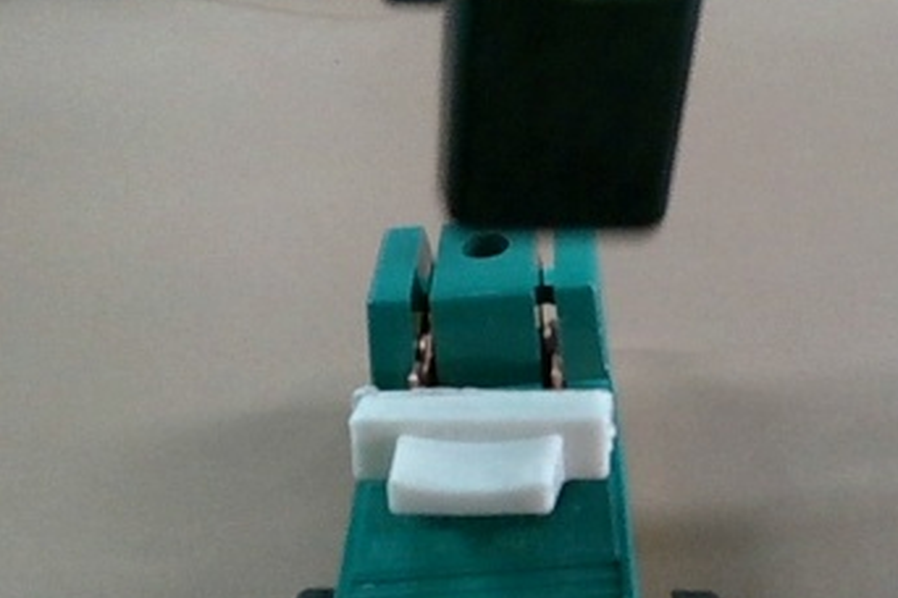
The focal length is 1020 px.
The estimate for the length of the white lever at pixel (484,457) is 3.8 centimeters.
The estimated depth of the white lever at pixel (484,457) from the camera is 14.5 centimeters.
